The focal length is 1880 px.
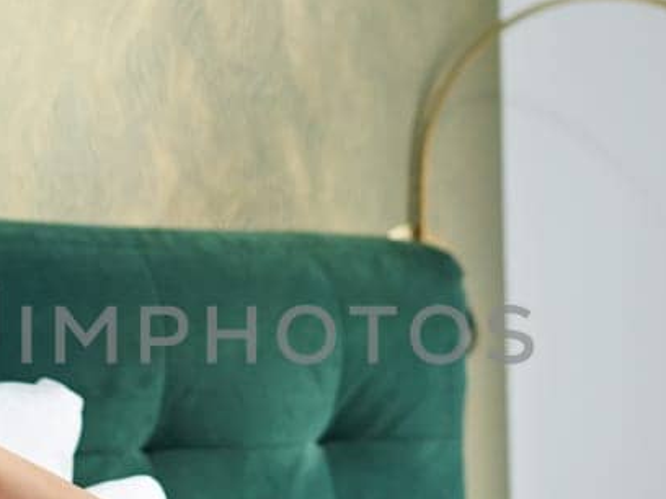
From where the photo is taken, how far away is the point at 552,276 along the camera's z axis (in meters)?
2.64

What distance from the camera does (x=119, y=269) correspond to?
1919 millimetres

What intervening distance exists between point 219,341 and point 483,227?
739 millimetres

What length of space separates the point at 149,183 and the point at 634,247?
79 centimetres

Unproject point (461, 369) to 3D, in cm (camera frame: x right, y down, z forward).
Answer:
(15, 14, 228)

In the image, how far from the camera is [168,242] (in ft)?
6.56

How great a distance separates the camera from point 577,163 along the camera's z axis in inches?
104

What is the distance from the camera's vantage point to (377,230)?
247 centimetres

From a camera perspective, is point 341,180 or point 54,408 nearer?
point 54,408

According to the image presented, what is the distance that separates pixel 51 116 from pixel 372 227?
0.54 metres

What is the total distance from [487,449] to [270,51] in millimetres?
663

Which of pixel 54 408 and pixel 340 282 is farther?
pixel 340 282

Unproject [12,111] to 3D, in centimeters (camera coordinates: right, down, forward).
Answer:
(-35, -15, 204)

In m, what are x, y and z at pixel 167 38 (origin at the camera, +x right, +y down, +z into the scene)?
(-0.20, -0.25, 2.22)

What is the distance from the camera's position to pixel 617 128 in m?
2.65

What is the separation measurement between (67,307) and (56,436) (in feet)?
0.68

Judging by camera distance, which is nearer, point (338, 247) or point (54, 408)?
point (54, 408)

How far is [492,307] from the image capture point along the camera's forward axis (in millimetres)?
2638

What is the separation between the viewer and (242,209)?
230 centimetres

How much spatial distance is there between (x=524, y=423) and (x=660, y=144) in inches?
16.8

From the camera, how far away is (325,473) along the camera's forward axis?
208cm
